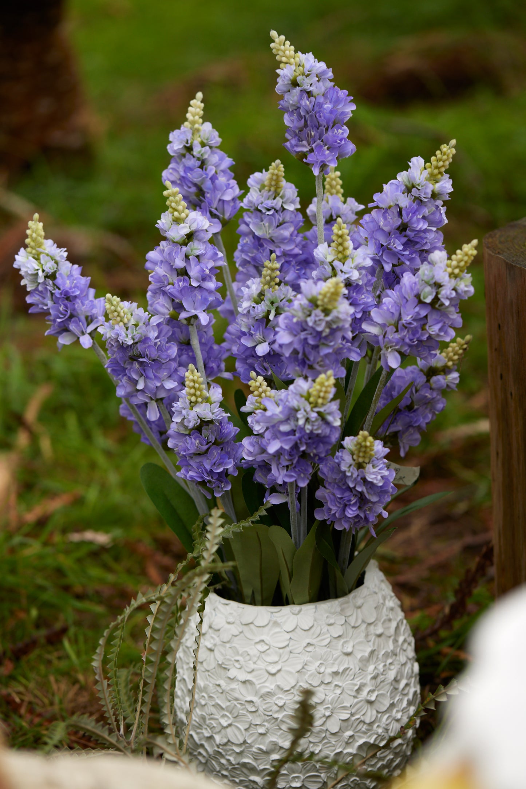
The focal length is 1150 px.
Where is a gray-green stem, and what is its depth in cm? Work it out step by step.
Pixel: (150, 435)
Edge pixels: (92, 346), (202, 513)
Apparent size = √((202 - 92)² + (513 - 346)²) = 200 px
Physical size ≈ 12.8 cm
Distance from the camera = focal length × physical size / apparent size = 1150 × 12.8 / 200 = 73.6 cm
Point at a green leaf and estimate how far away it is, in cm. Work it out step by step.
Pixel: (384, 536)
Edge pixels: (344, 577), (449, 492)
Apparent size = √((449 - 344)² + (577 - 492)²) = 135 px
Physical size ≈ 8.7 cm
Distance from the camera = focal length × physical size / apparent size = 1150 × 8.7 / 135 = 74.1 cm
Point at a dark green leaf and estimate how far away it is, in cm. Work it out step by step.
Pixel: (170, 502)
Edge pixels: (147, 463), (192, 549)
Apparent size = √((192 - 147)² + (549 - 463)²) = 97 px
Physical size ≈ 6.5 cm
Distance from the camera = focal length × physical size / apparent size = 1150 × 6.5 / 97 = 77.1 cm
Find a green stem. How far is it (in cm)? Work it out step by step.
Pixel: (226, 271)
Edge pixels: (217, 233), (237, 314)
Apparent size = √((237 - 217)² + (314 - 233)²) = 83 px
Physical size ≈ 5.6 cm
Distance from the camera = focal length × physical size / apparent size = 1150 × 5.6 / 83 = 77.6 cm
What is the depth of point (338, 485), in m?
0.668
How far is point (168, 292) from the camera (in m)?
0.678
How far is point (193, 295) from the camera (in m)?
0.677
